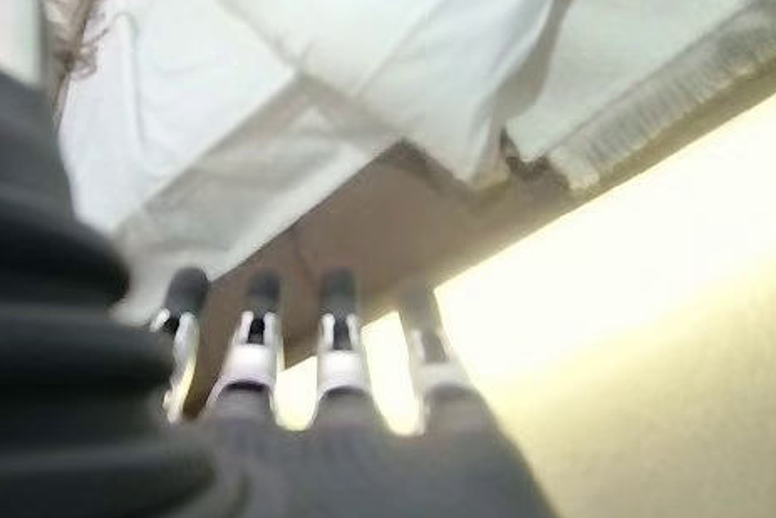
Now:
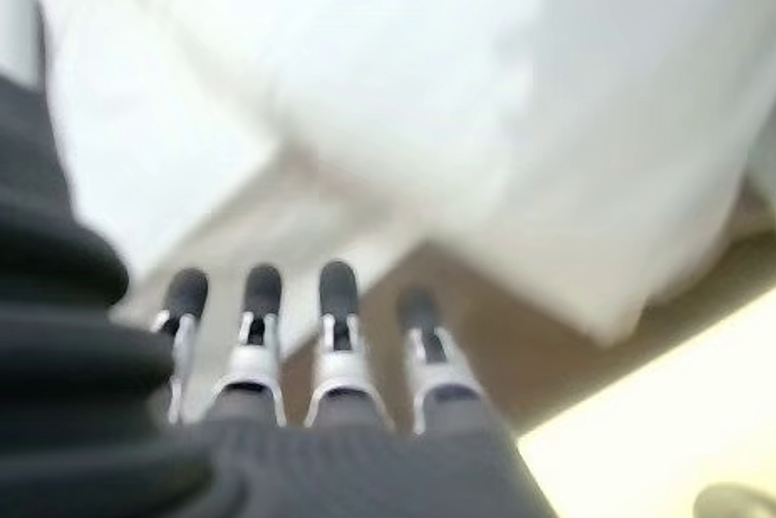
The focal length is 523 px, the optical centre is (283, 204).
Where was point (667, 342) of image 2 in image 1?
[499, 234]
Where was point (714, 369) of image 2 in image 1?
[570, 281]
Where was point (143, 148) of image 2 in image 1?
[199, 94]
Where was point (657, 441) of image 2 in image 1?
[523, 326]
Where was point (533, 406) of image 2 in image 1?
[414, 267]
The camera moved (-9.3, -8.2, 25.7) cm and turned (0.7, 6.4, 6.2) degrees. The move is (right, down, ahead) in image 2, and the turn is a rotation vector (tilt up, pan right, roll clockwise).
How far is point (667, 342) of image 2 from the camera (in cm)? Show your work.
Same point in image 1: (499, 234)
Lens distortion: too large to triangulate
Depth by eye ≈ 39.0 cm
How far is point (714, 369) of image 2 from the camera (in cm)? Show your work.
Same point in image 1: (570, 281)
Lens distortion: too large to triangulate
Depth by eye ≈ 51.8 cm
